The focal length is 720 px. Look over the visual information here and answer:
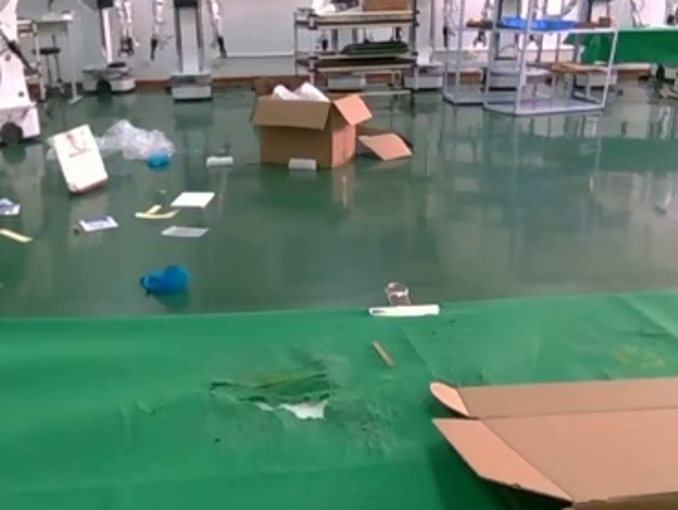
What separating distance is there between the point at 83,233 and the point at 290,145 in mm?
1475

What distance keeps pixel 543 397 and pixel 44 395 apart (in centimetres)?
41.8

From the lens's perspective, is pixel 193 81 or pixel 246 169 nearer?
pixel 246 169

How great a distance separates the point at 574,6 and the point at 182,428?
543.2cm

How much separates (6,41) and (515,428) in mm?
4809

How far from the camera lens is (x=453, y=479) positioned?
508mm

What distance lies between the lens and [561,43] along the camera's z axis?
572.2 centimetres

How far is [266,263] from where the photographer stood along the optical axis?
2.923m

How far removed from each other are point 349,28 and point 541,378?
5.433 metres

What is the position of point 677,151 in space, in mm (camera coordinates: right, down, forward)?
(2070, -634, 4598)

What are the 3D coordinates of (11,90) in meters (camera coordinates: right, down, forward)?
(-2.188, -1.099, 4.667)

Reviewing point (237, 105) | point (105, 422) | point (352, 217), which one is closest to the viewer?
point (105, 422)

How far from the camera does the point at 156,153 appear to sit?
426.3 centimetres

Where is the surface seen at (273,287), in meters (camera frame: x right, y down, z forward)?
(-0.249, 0.122, 2.712)

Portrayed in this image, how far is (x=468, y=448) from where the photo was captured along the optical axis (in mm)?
489

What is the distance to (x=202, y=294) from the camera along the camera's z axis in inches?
103.82

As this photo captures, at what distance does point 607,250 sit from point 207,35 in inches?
154.45

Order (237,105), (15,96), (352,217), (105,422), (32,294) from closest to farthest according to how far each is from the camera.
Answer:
(105,422) → (32,294) → (352,217) → (15,96) → (237,105)

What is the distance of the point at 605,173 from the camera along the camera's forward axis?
13.496ft

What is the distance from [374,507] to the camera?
1.564 ft

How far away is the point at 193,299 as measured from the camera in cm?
258.9

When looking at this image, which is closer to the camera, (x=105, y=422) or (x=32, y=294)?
(x=105, y=422)
